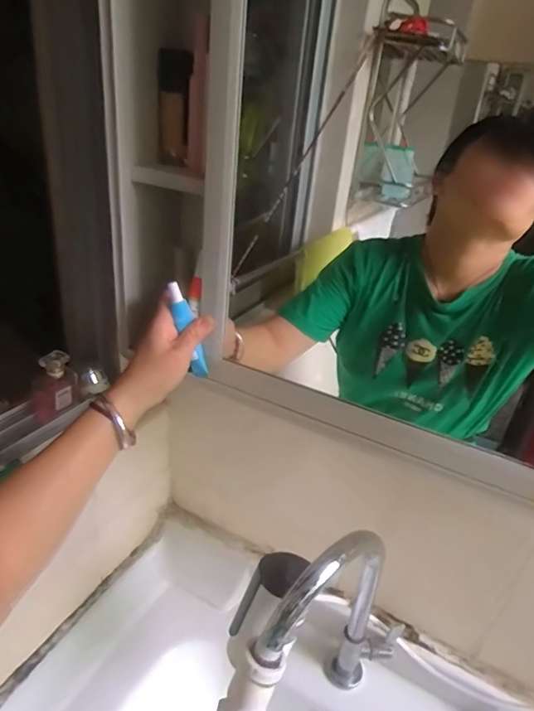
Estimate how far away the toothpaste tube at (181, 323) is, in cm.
51.0
